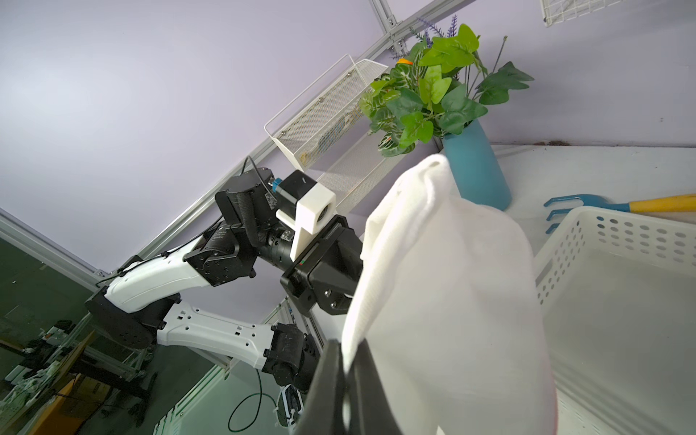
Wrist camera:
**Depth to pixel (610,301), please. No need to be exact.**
34 cm

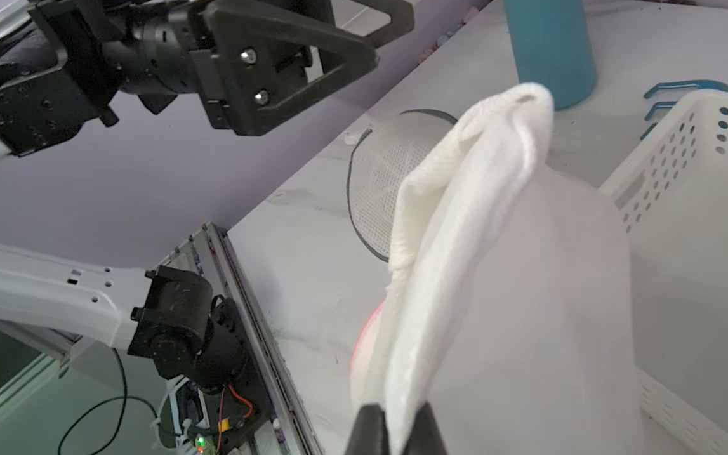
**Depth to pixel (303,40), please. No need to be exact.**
20 cm

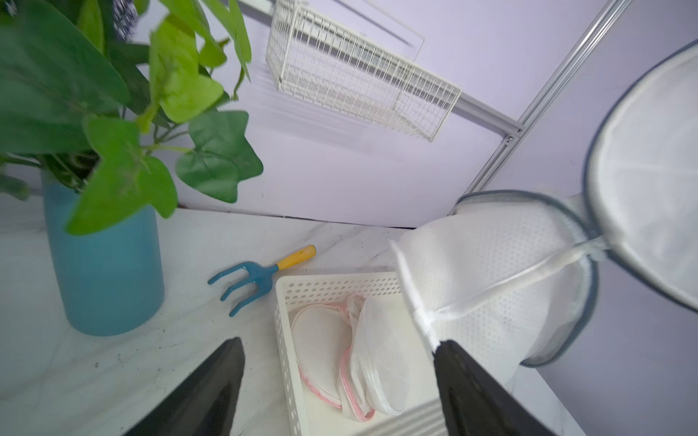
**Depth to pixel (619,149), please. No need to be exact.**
15 cm

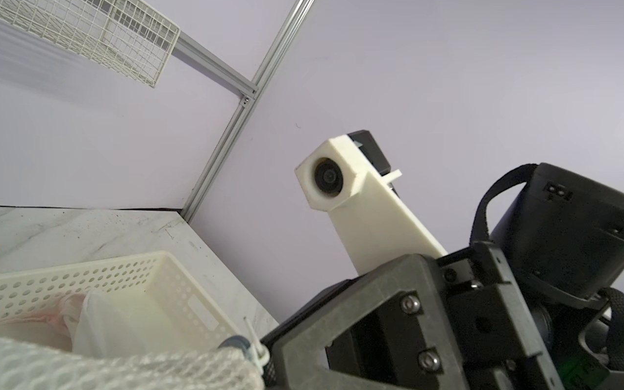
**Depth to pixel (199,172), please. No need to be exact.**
91 cm

